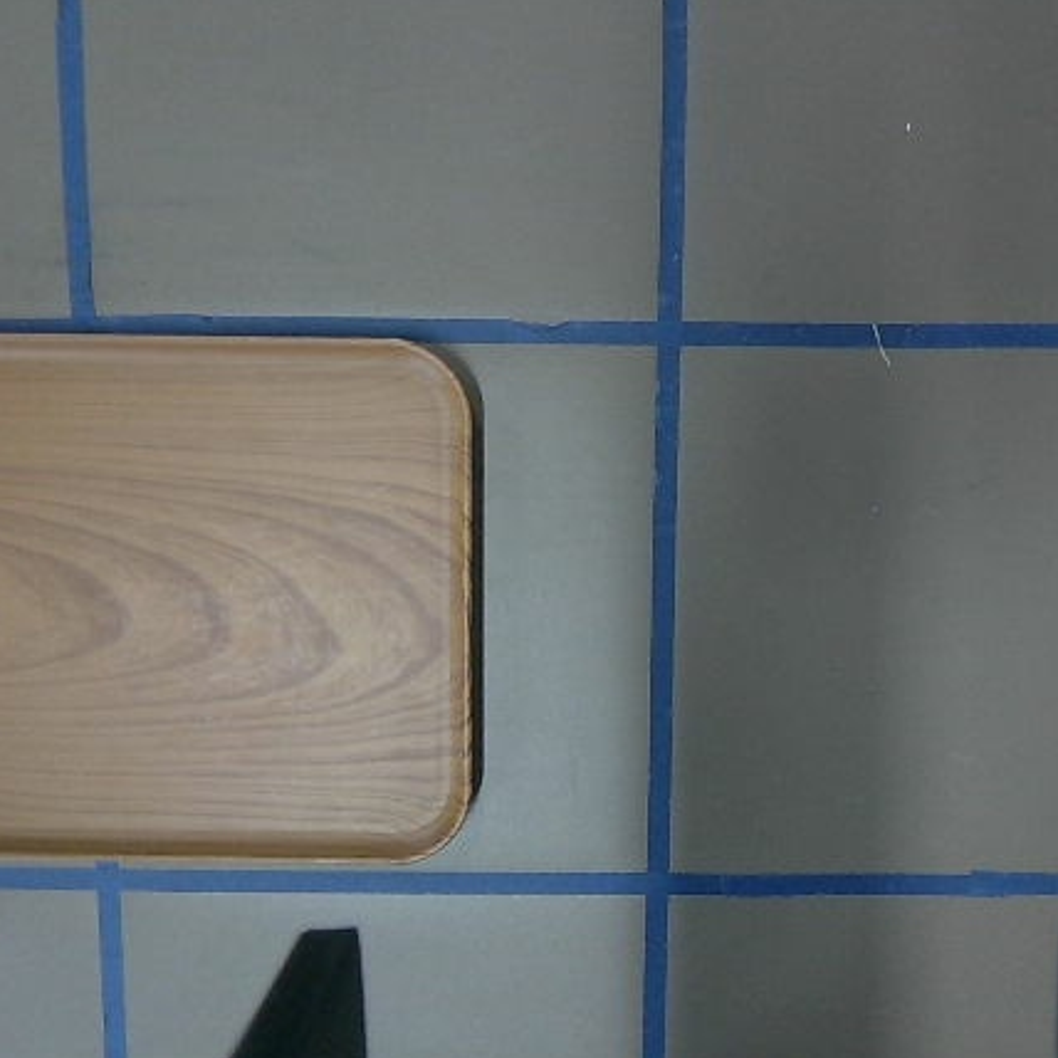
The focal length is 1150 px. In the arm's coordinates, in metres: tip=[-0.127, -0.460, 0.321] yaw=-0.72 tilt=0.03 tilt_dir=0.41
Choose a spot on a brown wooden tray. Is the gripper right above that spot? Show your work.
Brown wooden tray: pixel (144, 582)
Spot straight below the gripper: (638, 613)
Gap right in the picture ≈ -0.211 m
Gap up in the picture ≈ 0.019 m
Picture right, in the arm's axes = (cos(yaw), sin(yaw)) = (cos(-0.72), sin(-0.72)) = (0.752, -0.659)
Picture up, in the arm's axes = (-sin(yaw), cos(yaw)) = (0.659, 0.752)
Move = gap right · picture right + gap up · picture up = -0.211 · (0.752, -0.659) + 0.019 · (0.659, 0.752) = (-0.146, 0.153) m
Goal = tip + move = (-0.127, -0.460) + (-0.146, 0.153) = (-0.273, -0.307) m
Length of the move = √((-0.146)² + 0.153²) = 0.211 m
Lined up (within 0.02 m)? 0.211 ≥ 0.02, so no
